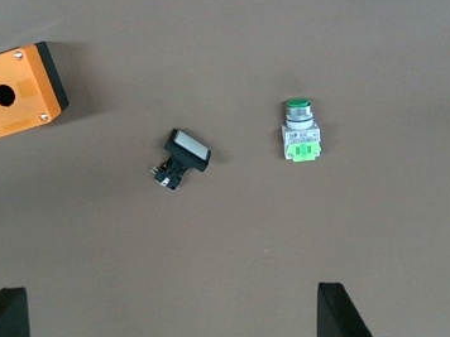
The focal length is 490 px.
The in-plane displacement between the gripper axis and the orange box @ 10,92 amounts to 19 cm left and 5 cm up.
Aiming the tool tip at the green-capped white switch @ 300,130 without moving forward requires 11 cm right and 1 cm up.
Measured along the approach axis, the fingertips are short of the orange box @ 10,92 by 33 cm.
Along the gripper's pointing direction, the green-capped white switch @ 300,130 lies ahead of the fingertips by 35 cm.
